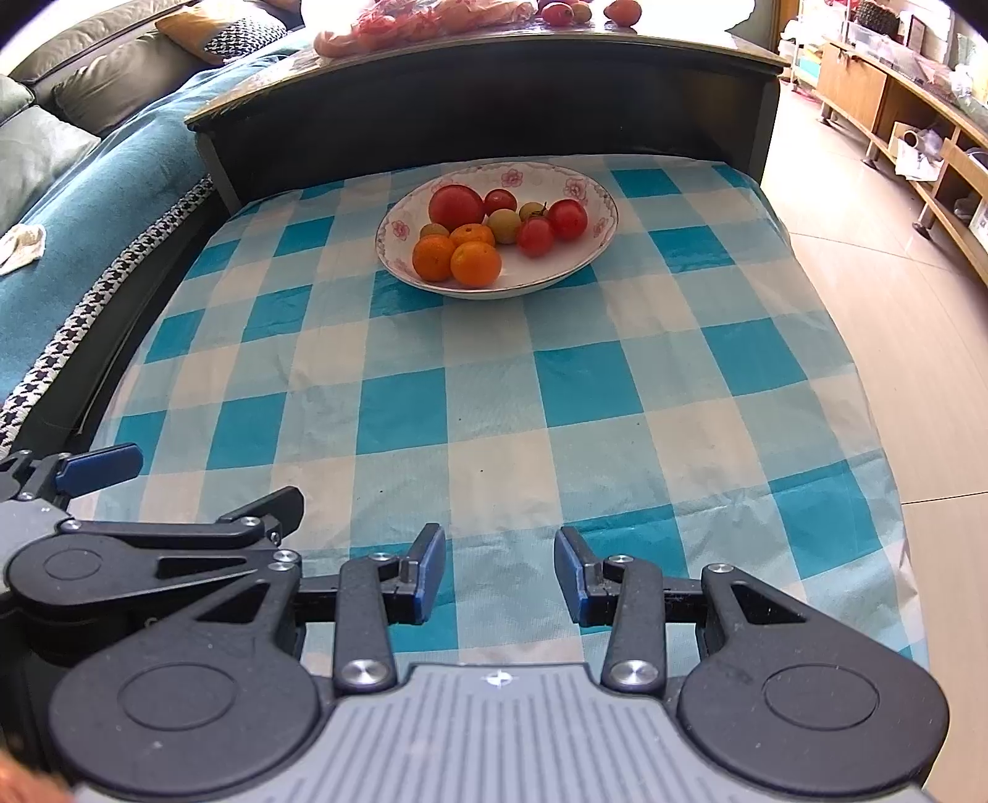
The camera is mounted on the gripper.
Prompt: How wide is the orange at [475, 263], so I know how far to open the claw? (Unit: cm)
Response: about 3.4 cm

Prompt: closer one? the flowered white plate / the red tomato at [567, 218]
Response: the red tomato

